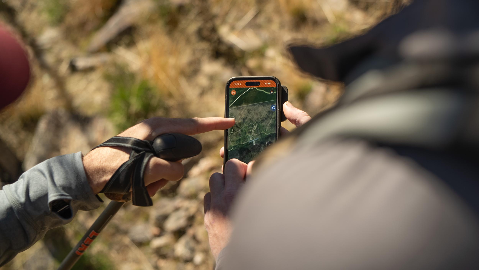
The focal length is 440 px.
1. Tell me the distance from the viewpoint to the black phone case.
61.3 cm.
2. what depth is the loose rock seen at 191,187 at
111.6 cm.
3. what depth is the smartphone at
61.5 cm.
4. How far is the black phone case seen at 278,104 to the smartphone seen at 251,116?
4.1 cm.
